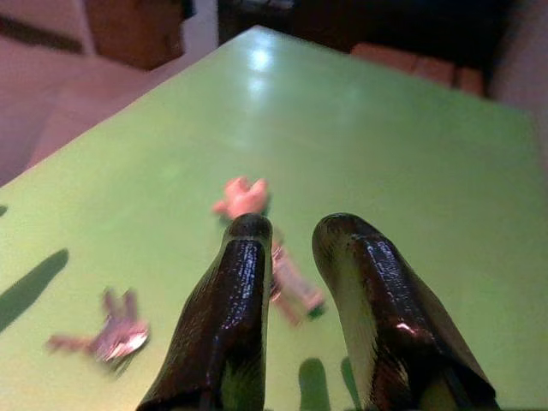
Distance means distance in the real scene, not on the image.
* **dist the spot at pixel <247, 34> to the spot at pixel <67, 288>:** 47.9cm
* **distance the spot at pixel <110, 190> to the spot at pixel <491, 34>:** 92.6cm
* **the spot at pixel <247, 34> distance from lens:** 56.3cm
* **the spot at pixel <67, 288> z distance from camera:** 23.4cm
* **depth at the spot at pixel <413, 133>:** 40.8cm
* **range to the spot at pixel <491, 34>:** 81.9cm
